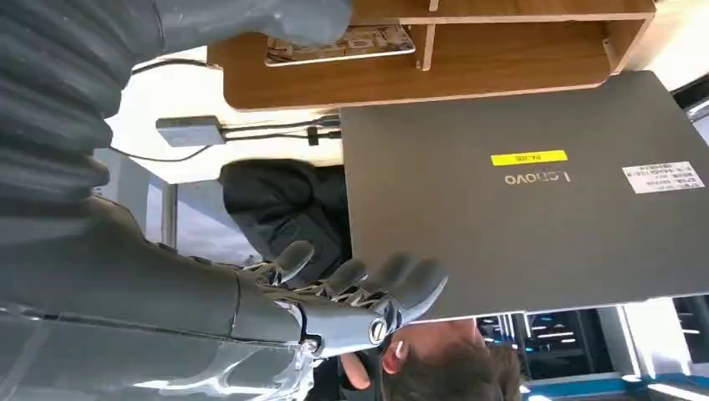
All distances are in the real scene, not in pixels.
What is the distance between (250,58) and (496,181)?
0.857 feet

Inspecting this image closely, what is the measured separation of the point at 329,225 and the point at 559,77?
46.2cm

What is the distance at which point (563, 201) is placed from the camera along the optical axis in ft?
1.115

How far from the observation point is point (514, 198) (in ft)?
1.123

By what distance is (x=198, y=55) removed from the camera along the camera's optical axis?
1.073 feet

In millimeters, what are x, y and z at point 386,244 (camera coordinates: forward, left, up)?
(322, -28, -37)

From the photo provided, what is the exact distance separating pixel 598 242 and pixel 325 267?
39.5cm

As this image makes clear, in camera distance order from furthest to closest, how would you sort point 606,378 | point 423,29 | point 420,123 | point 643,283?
point 606,378 → point 420,123 → point 643,283 → point 423,29

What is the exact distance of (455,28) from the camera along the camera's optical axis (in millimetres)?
192

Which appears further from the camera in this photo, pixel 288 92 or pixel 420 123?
pixel 420 123

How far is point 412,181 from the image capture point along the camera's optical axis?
0.354 meters

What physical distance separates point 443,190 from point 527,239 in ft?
0.285

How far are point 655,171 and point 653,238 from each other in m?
0.078

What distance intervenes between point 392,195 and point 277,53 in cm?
22.7

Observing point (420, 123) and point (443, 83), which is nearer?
point (443, 83)

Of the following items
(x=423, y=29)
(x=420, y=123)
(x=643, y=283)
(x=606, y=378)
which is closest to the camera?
(x=423, y=29)

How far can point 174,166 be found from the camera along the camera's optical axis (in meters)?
0.553

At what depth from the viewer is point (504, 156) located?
0.367 metres

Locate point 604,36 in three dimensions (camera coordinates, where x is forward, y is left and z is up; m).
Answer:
(0.191, -0.133, 0.089)

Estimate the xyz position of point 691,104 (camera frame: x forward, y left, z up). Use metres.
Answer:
(0.488, -0.459, 0.135)

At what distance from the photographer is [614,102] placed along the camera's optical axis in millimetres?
400

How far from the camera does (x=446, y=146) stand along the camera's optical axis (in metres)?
0.375

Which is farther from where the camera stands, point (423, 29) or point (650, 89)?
point (650, 89)
